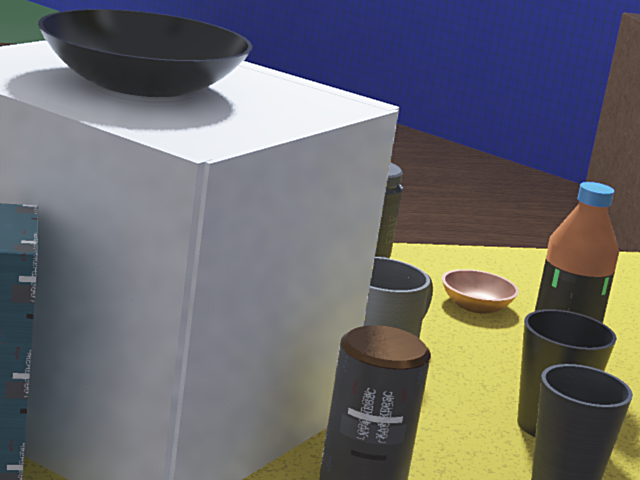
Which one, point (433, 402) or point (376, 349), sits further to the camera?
point (433, 402)

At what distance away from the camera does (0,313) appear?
2.748ft

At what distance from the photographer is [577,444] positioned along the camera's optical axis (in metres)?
0.975

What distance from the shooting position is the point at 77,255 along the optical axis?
2.949 feet

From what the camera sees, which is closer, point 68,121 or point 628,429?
point 68,121

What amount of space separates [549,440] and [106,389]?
32.9 cm

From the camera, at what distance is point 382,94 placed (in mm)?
5226

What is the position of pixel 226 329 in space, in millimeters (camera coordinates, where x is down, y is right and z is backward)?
(61, -64, -904)

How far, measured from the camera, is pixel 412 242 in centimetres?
394.6

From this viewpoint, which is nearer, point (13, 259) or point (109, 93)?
point (13, 259)

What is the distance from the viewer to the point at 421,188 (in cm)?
445.7

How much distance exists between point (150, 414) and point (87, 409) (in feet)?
0.192

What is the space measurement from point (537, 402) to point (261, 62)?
457.7 cm

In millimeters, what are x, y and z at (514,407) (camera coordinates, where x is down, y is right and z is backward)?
(147, 170, -1163)

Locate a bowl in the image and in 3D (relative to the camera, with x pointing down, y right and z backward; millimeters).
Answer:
[479,290], at (53, 167, -1391)

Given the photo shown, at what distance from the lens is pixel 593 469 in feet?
3.238

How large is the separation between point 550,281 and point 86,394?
1.541 ft

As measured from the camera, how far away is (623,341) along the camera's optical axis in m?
1.336
